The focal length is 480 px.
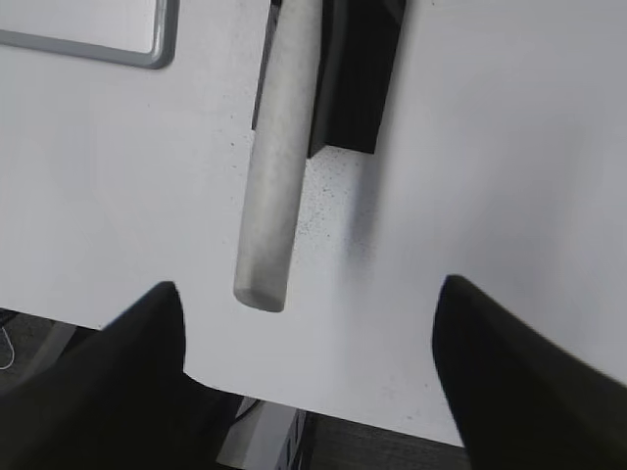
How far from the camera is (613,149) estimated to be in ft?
0.951

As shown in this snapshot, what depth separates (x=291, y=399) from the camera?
344 mm

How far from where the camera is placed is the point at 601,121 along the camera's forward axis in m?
0.287

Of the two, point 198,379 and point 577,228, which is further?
point 198,379

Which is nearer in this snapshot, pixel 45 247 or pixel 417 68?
pixel 417 68

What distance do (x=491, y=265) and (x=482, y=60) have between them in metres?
0.128

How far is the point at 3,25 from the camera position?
0.306 m

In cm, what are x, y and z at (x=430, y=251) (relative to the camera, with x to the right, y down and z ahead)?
(7.5, 2.2, 31.3)

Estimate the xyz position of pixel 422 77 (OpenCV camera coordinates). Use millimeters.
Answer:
(65, -84, 291)

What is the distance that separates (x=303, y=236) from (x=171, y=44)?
14.6 cm

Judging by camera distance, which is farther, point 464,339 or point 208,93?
point 208,93

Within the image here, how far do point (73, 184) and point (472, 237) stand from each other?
266mm

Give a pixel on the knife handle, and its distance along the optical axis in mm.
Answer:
(278,165), 161 mm

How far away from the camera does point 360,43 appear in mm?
286

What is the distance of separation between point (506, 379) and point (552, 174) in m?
0.245

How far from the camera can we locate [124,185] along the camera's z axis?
323mm

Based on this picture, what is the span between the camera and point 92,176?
0.323m

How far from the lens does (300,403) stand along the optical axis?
1.127ft
